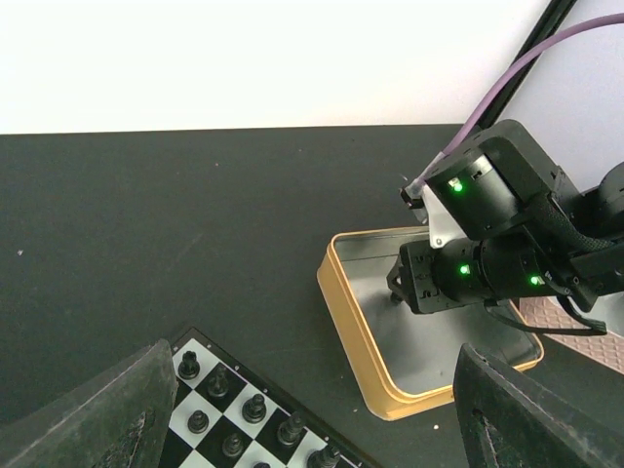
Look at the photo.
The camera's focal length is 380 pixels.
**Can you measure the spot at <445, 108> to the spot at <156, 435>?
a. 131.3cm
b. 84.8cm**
b

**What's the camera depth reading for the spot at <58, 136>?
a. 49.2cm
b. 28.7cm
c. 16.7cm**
a

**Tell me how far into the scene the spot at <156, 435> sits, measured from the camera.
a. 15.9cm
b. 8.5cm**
b

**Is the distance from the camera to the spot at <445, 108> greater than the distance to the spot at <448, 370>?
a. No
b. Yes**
b

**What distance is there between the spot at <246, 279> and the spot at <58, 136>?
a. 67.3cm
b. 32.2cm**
b

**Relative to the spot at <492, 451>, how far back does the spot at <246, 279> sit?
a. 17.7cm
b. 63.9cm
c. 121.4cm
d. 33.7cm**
d

